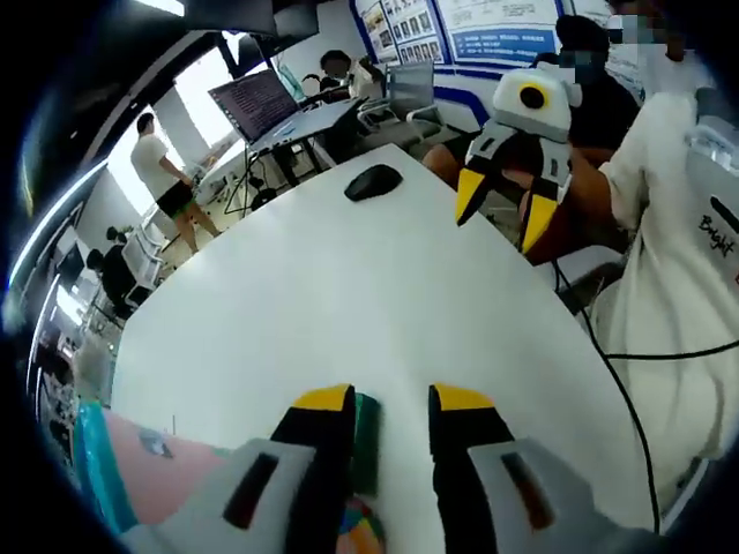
Is pixel 365,416 nearer the camera than pixel 385,350, or is it the reverse? -> pixel 365,416
Which one is deeper in the image, pixel 485,289 or pixel 315,146? -> pixel 315,146
Note to self: check how much farther pixel 367,143 is from the camera than pixel 364,463. (in cm) Digits only. -> 135.2
